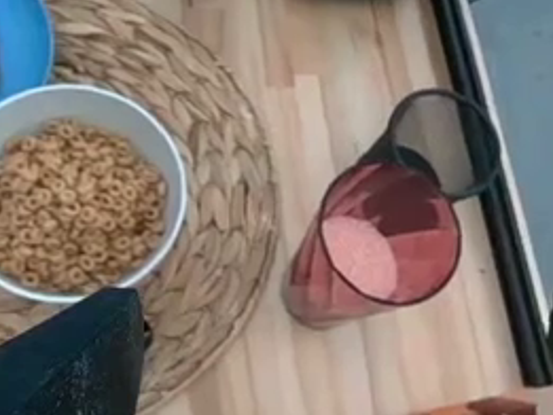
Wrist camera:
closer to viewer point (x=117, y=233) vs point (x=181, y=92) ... point (x=117, y=233)
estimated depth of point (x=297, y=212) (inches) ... 23
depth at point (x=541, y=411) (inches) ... 15
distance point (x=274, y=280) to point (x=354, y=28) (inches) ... 10
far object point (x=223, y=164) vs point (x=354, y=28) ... point (x=354, y=28)
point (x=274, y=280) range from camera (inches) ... 22
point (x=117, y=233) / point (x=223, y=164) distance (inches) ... 5
